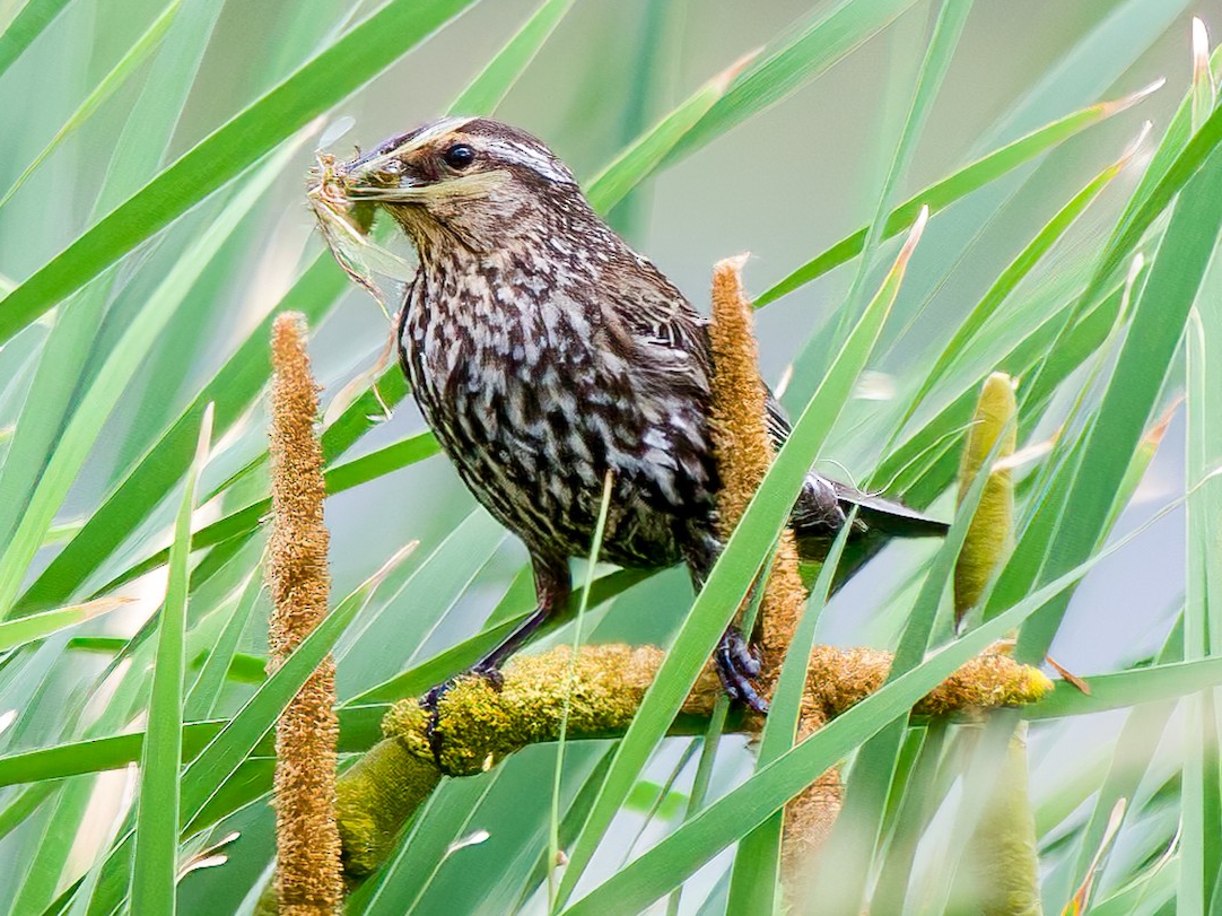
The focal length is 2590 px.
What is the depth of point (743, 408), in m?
0.546
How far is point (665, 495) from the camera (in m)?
0.687
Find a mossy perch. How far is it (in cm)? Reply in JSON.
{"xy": [598, 714], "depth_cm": 54.3}
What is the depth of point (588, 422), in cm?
68.9
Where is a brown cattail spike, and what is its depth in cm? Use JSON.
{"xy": [747, 448], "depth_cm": 54.6}
